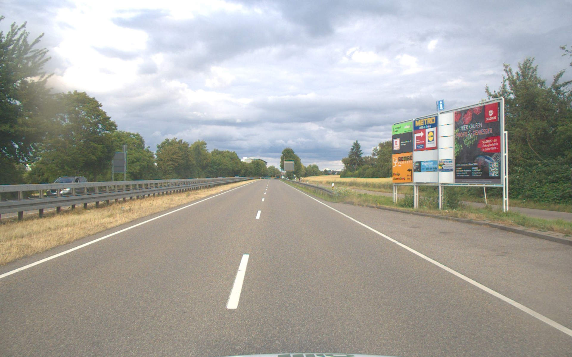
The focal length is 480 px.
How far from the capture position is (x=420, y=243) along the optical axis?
11.4 meters

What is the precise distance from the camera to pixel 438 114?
2019 centimetres

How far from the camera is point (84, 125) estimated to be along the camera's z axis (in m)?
52.5

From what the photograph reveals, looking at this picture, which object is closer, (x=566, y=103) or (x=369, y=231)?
(x=369, y=231)

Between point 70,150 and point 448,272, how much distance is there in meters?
47.5

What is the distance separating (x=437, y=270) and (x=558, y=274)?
1.85m

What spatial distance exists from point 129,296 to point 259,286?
1776mm

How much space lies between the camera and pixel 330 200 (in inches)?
1206

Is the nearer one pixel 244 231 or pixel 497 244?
pixel 497 244

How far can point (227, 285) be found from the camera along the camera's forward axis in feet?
22.7

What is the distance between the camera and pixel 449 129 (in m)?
19.5

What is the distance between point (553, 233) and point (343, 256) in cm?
586

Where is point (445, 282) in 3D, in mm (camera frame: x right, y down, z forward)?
(2300, 1523, 7162)

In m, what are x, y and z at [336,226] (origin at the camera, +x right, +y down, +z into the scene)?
(1.44, 1.53, 15.21)

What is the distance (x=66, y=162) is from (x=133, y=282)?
4641 cm

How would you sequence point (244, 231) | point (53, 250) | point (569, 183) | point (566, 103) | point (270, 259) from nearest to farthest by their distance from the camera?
point (270, 259), point (53, 250), point (244, 231), point (569, 183), point (566, 103)

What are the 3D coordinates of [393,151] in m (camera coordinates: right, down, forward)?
(5.05, -1.12, 23.68)

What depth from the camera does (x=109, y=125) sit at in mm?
53355

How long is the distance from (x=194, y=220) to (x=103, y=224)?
10.9 feet

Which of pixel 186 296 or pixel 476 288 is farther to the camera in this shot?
pixel 476 288

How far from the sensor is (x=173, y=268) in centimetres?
806

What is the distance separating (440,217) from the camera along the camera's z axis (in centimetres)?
1741

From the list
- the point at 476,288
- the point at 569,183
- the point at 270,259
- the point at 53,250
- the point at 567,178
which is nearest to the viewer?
the point at 476,288
